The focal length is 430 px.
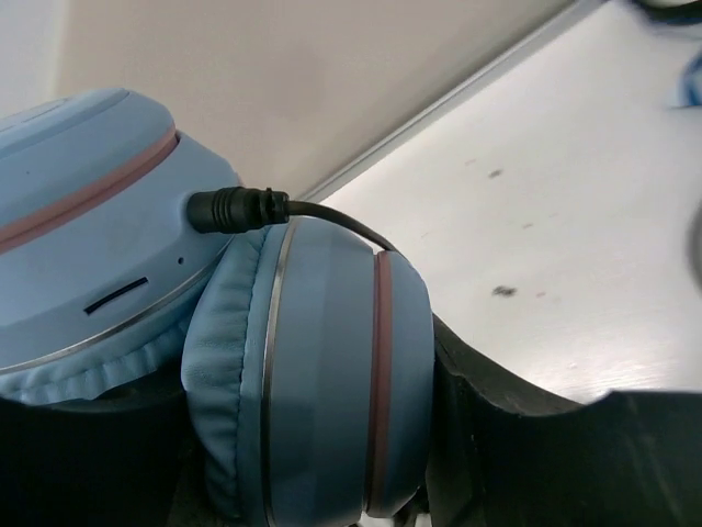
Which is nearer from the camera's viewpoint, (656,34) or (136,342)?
(136,342)

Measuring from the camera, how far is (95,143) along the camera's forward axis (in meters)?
0.09

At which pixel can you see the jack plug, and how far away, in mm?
(236, 206), 92 mm

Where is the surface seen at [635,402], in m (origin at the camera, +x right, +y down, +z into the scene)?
(0.022, 0.011, 0.034)

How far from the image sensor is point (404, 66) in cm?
64.8

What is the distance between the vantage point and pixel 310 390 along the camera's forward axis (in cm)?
8.3

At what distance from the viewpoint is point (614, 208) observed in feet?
1.57

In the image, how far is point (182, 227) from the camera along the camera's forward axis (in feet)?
0.31

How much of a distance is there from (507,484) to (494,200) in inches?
22.76

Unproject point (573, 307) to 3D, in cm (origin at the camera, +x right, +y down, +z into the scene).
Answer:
(24.4, 5.5, 49.2)

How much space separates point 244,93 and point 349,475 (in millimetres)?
686

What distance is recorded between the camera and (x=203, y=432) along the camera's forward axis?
0.262 feet

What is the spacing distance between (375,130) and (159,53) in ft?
1.20

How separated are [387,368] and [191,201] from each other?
0.185ft

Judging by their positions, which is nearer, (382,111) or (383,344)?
(383,344)

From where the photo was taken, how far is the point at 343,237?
106 mm

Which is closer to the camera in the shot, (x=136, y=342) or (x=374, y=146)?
(x=136, y=342)

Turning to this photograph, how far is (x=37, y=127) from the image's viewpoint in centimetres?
9.2
